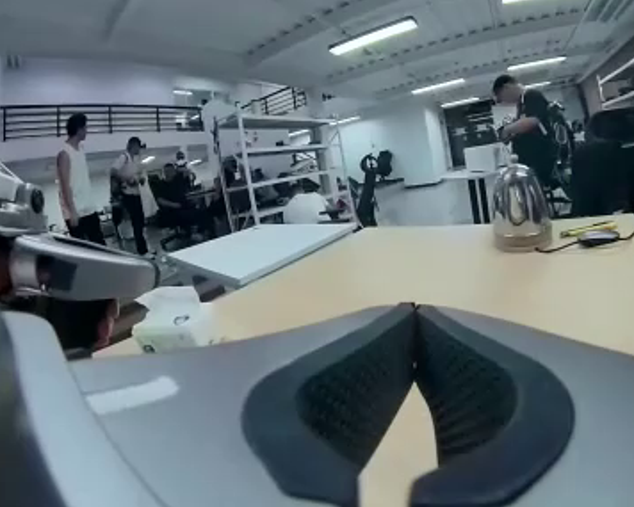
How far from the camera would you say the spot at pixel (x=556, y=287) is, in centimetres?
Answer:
36.0 centimetres.
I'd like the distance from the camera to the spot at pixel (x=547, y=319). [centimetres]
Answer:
31.2 centimetres.
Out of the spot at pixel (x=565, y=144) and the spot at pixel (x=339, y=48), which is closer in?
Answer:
The spot at pixel (x=565, y=144).
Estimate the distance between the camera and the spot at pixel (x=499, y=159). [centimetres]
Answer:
189.4 centimetres.
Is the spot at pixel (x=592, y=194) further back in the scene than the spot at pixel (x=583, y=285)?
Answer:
Yes.
